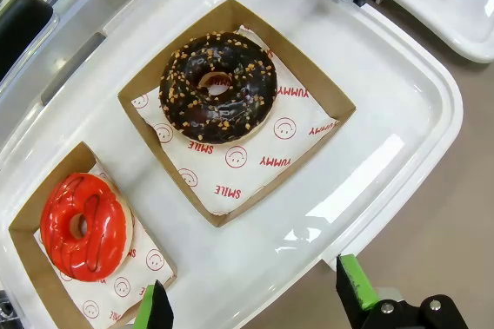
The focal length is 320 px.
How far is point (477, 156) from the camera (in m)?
0.209
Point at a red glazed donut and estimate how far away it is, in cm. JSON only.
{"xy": [90, 257], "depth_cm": 23.6}
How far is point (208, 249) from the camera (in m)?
0.243
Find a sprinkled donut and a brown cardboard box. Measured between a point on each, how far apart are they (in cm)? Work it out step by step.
Sprinkled donut: at (208, 118), depth ≈ 22.5 cm
Brown cardboard box: at (228, 16), depth ≈ 23.9 cm
Gap in the image plane ≈ 9.2 cm
Depth gap = 23.9 - 22.5 = 1.4 cm
Distance = √(gap in the image plane² + depth gap²) = √(9.2² + 1.4²) = 9.3 cm
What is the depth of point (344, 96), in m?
0.215
